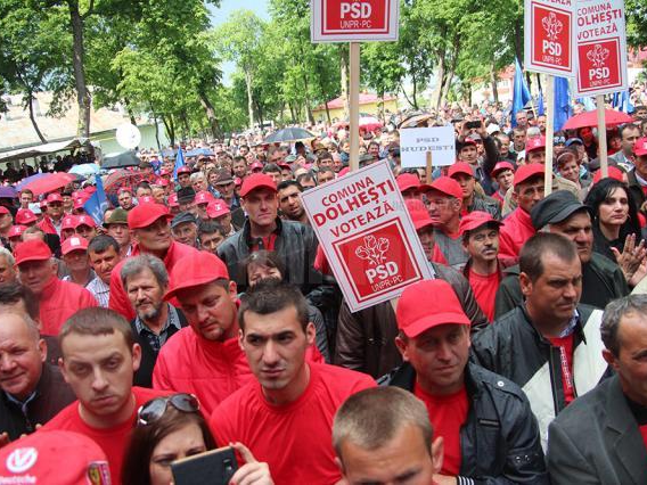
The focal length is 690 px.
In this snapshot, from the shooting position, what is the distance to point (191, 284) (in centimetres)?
381

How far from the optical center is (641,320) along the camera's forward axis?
2734 millimetres

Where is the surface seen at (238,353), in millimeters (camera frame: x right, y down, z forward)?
(-462, 605, 3771)

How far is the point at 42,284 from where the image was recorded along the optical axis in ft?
19.1

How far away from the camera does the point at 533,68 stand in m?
5.80

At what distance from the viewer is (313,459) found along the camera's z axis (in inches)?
112

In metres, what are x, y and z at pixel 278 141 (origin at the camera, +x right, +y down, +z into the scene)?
(-1.42, -3.19, 21.88)

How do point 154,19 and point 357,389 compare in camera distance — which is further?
point 154,19

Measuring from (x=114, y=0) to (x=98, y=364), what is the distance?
34.0 meters

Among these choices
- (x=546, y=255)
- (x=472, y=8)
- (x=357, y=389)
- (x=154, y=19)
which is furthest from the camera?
(x=472, y=8)

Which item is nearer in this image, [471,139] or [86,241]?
[86,241]

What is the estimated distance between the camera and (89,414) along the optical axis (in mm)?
3081

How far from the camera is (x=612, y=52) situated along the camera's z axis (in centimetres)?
642

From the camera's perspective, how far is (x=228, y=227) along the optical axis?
866cm

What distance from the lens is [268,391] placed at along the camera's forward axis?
117 inches

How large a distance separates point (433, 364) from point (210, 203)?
6243 millimetres

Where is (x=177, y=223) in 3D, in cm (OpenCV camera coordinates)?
(-164, -21, 776)

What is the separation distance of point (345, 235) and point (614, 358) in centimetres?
165

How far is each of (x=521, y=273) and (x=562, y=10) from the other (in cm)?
329

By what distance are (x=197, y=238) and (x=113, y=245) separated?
1239 mm

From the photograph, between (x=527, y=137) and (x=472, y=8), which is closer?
(x=527, y=137)

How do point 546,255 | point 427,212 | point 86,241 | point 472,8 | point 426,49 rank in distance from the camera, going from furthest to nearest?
point 426,49, point 472,8, point 86,241, point 427,212, point 546,255

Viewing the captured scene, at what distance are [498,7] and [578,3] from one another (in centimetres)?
3476
